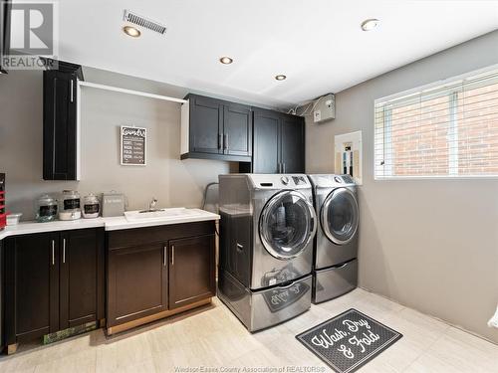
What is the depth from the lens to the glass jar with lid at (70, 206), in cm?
201.4
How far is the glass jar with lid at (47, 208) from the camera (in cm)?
196.1
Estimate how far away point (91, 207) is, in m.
2.096
